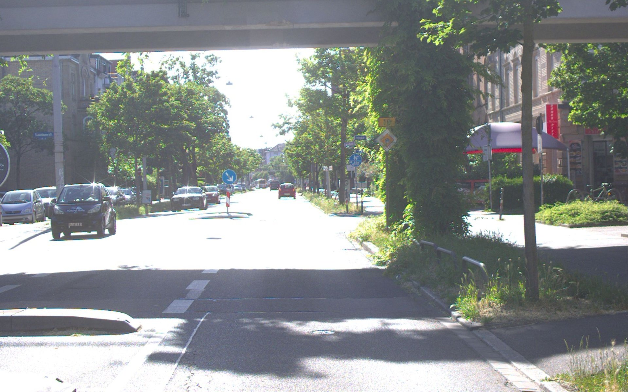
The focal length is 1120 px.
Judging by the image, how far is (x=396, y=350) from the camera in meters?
10.2

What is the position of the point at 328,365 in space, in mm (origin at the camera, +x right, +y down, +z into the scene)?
(142, 1441, 9355)

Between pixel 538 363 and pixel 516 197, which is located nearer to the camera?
pixel 538 363

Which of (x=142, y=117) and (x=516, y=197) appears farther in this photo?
(x=142, y=117)

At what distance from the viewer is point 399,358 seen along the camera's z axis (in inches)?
377

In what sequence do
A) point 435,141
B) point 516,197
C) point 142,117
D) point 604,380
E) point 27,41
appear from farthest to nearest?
point 142,117 > point 516,197 > point 27,41 > point 435,141 > point 604,380

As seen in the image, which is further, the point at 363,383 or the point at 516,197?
the point at 516,197

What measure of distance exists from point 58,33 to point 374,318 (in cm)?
1256

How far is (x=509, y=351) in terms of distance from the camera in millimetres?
9974

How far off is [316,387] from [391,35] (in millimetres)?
14975

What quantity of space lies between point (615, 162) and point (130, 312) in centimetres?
4096

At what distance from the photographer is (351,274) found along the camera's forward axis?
738 inches

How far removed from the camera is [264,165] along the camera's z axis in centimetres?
4551

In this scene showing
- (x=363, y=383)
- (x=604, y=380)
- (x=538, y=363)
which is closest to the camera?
(x=604, y=380)

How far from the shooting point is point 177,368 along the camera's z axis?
9295 millimetres

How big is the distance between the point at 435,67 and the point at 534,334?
1115 centimetres

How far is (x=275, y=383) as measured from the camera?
27.8ft

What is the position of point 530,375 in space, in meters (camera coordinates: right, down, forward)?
(1.71, 1.43, 8.76)

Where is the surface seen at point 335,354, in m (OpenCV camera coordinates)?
(0.21, 1.42, 9.83)

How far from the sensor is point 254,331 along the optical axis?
11440mm

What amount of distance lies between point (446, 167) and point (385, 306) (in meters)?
8.10

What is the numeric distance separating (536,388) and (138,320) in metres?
4.88

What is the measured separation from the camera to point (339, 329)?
1155cm
